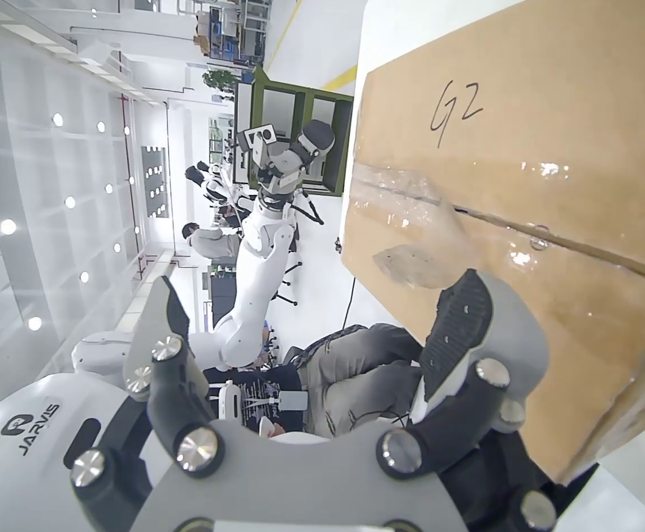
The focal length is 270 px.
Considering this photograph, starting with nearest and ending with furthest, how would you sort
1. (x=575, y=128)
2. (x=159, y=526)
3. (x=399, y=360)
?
(x=159, y=526) < (x=575, y=128) < (x=399, y=360)

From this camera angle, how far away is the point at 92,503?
52 mm

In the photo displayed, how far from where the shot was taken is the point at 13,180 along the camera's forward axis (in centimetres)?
343.4

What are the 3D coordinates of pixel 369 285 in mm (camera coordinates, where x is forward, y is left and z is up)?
(327, -54, -24)

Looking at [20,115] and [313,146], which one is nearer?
[313,146]

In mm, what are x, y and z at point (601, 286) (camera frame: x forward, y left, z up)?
(118, -126, -9)

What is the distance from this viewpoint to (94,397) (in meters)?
0.361

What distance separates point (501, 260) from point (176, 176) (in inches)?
284.82

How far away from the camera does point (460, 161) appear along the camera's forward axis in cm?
18.6

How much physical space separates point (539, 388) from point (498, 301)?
0.111 metres

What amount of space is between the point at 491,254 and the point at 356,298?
1.890 meters

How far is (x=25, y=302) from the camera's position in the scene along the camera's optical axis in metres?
3.611

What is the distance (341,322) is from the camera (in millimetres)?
2262

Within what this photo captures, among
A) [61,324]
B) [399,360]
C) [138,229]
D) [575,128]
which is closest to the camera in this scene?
[575,128]

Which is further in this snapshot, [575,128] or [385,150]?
[385,150]

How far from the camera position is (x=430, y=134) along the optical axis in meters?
0.212

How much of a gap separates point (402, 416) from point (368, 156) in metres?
0.891

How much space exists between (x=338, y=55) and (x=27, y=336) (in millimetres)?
5539

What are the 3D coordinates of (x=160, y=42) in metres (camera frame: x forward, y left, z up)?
(5.018, 3.267, 4.514)

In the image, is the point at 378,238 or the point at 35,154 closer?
the point at 378,238

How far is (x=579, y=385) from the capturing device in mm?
126

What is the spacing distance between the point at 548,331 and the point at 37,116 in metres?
6.358

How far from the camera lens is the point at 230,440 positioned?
6.1 centimetres
